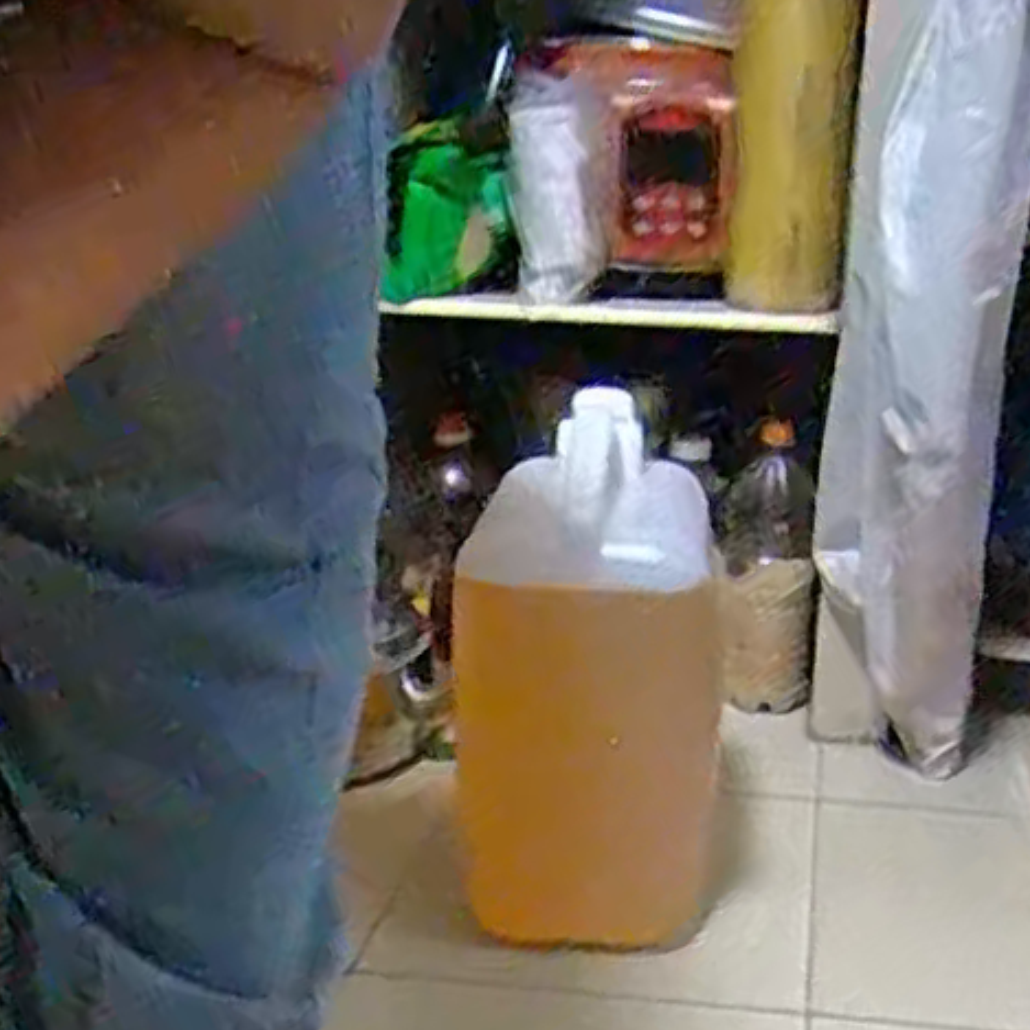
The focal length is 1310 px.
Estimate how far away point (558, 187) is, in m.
1.10
